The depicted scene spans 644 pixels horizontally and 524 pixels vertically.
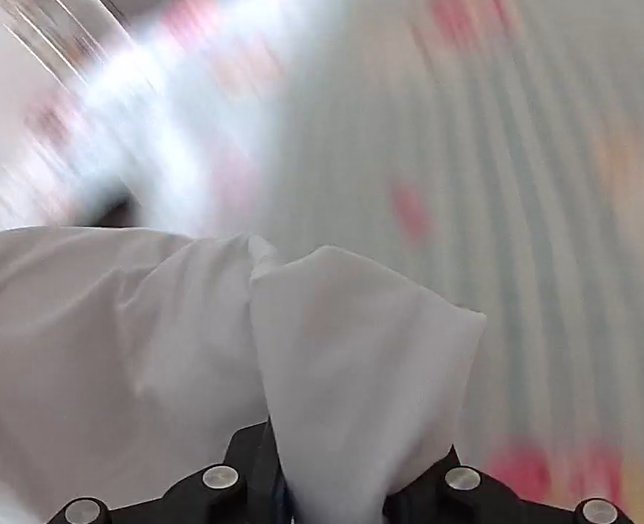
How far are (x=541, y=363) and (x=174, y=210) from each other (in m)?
0.544

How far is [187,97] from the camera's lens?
827 mm

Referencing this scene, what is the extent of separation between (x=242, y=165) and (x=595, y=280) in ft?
1.575

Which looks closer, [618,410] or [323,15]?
[618,410]

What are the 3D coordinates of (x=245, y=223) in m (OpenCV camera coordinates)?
(-0.094, -0.047, 0.552)

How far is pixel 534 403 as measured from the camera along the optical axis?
0.282m

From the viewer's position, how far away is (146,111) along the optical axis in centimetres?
90.7

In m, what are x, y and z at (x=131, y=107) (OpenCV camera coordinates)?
(-0.451, -0.366, 0.969)

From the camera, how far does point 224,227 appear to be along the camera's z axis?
0.569 metres

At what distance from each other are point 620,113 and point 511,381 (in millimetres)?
285

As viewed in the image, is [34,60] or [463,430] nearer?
[463,430]

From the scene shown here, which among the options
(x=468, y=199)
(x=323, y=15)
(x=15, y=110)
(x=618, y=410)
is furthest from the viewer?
(x=15, y=110)

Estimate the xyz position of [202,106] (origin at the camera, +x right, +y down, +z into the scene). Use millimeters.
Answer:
(-218, -284, 779)

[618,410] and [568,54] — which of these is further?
[568,54]

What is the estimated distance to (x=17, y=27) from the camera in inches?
69.93

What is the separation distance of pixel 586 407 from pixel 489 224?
18.0 centimetres

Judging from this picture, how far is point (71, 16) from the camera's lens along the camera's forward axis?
2011mm

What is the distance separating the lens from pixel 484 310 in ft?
1.116

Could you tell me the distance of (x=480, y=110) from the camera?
0.459 metres

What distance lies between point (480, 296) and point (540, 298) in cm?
5.0

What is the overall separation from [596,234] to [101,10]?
2.774 metres

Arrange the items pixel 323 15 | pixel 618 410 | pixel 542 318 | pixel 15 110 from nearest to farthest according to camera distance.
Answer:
pixel 618 410 < pixel 542 318 < pixel 323 15 < pixel 15 110

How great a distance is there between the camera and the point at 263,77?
2.379 feet
